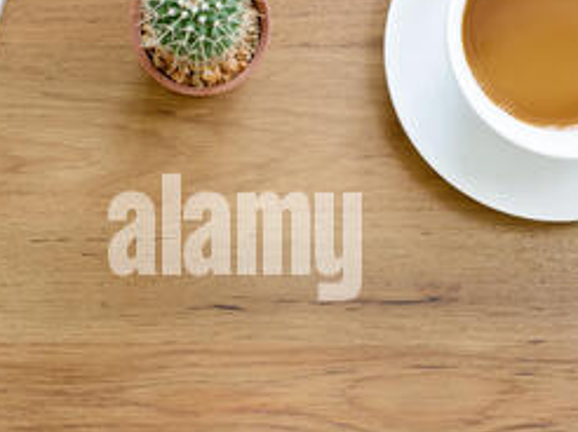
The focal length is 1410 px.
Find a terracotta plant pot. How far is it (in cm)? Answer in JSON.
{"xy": [219, 88], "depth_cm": 58.3}
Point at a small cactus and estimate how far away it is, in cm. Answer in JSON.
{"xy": [198, 22], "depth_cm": 54.8}
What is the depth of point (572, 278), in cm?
60.2
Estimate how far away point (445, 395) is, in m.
0.604
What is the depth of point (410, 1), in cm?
58.9
